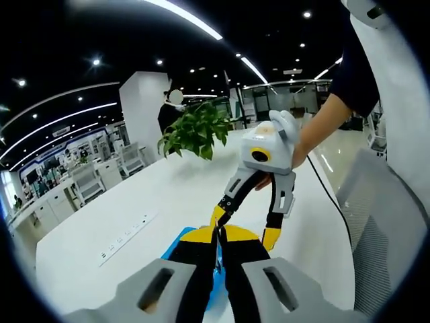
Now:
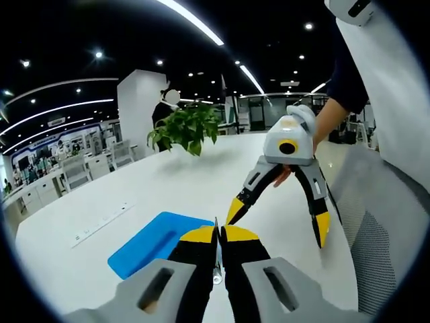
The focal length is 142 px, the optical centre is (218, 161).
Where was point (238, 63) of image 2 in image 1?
[239, 55]
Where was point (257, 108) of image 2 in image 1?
[262, 97]
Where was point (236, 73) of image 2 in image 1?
[237, 65]
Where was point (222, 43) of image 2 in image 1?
[220, 37]
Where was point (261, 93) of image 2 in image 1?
[265, 83]
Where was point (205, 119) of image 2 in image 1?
[214, 123]
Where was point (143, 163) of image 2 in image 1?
[154, 169]
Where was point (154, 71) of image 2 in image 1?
[155, 71]
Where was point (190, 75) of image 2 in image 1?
[192, 71]
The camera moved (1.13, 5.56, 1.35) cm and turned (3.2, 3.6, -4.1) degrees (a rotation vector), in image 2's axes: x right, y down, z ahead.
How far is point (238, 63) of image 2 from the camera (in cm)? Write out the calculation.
In image 1: (239, 55)
Lens distortion: too large to triangulate
Depth: about 334.8 cm
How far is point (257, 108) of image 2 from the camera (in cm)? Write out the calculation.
In image 1: (262, 97)
Lens distortion: too large to triangulate
Depth: about 557.4 cm
